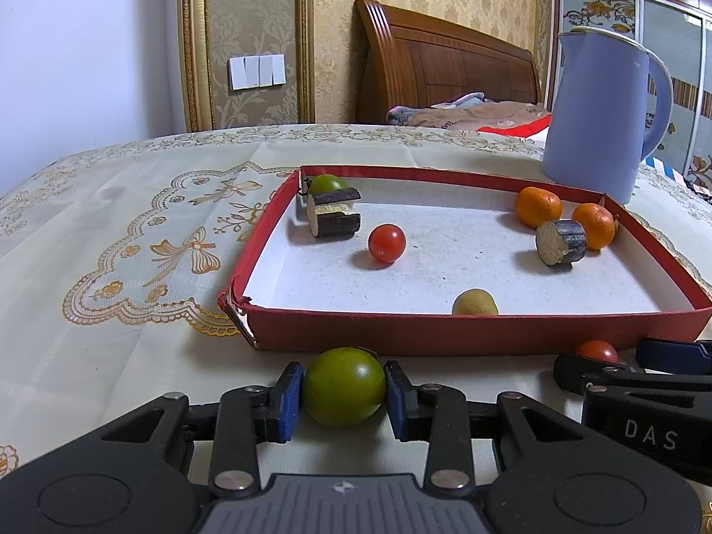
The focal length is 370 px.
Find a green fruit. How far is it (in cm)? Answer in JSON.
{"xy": [344, 385], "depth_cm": 13.1}
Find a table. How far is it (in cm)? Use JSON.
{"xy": [76, 350], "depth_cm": 17.8}
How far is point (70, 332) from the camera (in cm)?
18.9
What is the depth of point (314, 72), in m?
1.039
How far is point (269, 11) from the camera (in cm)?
79.5
